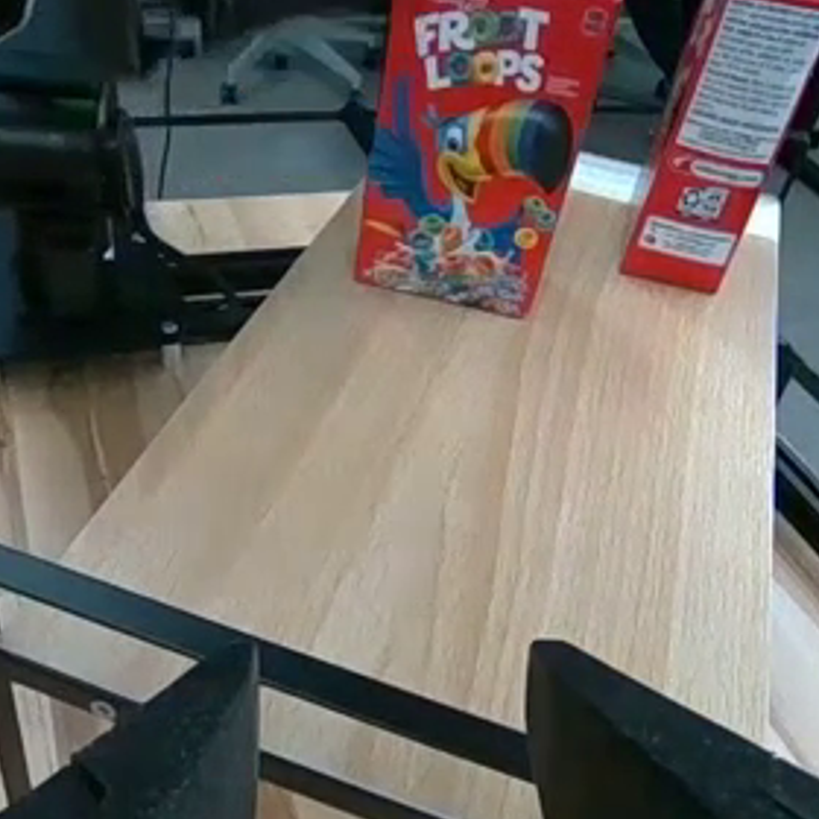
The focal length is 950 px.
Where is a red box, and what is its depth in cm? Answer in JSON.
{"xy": [495, 48], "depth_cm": 31.7}
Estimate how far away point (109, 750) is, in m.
0.08
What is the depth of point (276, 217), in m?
0.73
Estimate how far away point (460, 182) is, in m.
0.35
